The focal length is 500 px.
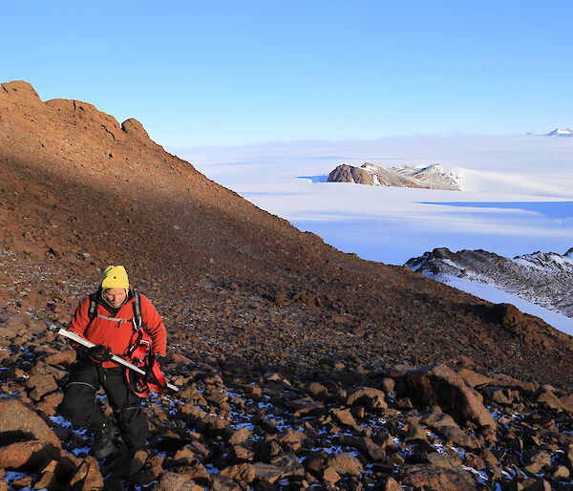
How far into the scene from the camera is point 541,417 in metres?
5.79

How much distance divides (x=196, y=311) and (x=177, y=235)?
5217mm

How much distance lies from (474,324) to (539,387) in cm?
615

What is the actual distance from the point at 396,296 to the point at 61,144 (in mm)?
11959

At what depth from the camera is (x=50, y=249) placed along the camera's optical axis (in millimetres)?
10492

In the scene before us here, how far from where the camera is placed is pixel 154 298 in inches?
384

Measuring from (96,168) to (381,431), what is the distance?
1450cm

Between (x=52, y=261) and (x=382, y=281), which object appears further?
(x=382, y=281)

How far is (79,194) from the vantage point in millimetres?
14438

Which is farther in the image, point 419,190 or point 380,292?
point 419,190

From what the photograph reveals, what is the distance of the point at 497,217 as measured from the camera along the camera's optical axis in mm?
54188

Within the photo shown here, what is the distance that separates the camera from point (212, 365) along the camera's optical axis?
23.5 feet

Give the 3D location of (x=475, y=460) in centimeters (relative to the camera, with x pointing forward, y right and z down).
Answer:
(454, 171, 195)

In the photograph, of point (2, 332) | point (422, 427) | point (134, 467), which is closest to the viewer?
point (134, 467)

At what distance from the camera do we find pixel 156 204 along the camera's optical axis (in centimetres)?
1589

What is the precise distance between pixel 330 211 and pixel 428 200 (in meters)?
18.0

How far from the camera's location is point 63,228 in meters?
11.8

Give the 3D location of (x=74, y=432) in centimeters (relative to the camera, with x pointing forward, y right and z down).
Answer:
(428, -181, 159)

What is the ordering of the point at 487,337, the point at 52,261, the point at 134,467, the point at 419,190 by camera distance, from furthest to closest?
the point at 419,190 > the point at 487,337 > the point at 52,261 > the point at 134,467

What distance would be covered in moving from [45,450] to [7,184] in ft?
36.5

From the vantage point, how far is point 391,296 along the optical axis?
1370 centimetres

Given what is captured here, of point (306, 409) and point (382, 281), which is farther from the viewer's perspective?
point (382, 281)

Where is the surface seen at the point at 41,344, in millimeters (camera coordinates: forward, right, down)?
(6367, -3111, 1255)
